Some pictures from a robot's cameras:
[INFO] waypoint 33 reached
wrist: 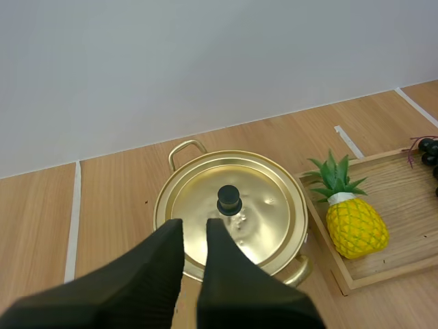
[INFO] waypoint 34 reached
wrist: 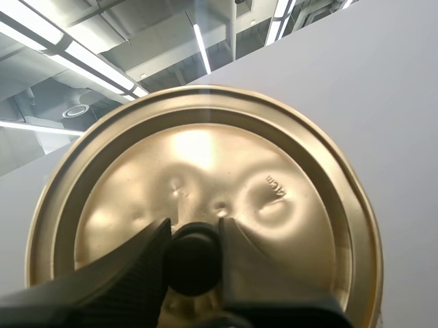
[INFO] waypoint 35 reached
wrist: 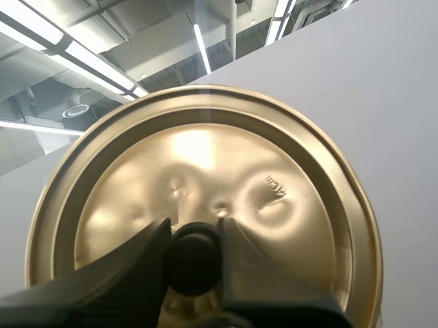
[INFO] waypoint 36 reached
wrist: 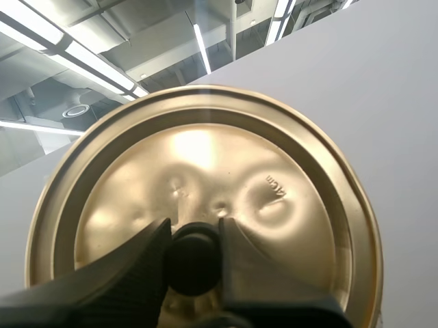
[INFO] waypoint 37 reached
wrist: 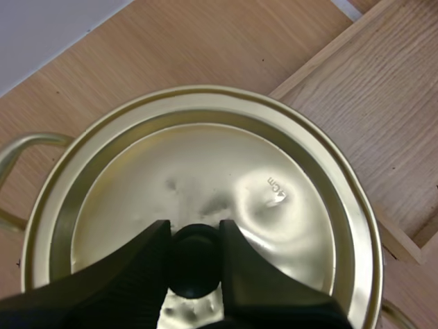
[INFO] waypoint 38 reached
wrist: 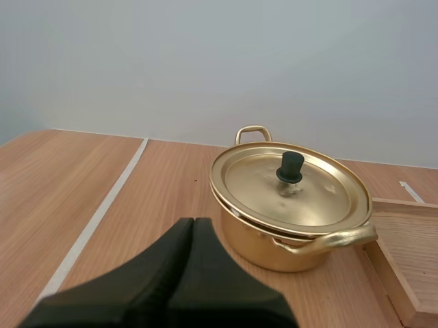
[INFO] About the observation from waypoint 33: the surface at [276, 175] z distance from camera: 13 inches
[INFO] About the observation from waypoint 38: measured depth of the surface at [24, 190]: 13 inches
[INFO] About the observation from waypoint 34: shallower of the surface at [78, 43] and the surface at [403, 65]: the surface at [403, 65]
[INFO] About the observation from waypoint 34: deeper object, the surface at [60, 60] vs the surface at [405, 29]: the surface at [60, 60]
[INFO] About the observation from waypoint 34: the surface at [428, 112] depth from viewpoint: 8 inches
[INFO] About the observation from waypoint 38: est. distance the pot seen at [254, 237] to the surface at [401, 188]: 13 inches
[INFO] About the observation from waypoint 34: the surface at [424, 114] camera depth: 8 inches
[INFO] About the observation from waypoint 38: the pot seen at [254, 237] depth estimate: 10 inches
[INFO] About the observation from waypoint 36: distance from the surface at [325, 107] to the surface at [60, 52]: 19 inches
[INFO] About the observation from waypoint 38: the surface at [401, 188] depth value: 17 inches
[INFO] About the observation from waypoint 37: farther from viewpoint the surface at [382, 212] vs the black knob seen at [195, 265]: the surface at [382, 212]
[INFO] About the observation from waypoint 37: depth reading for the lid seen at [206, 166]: 6 inches
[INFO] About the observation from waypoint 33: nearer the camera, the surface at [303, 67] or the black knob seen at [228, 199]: the black knob seen at [228, 199]
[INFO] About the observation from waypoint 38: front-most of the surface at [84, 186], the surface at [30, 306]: the surface at [30, 306]
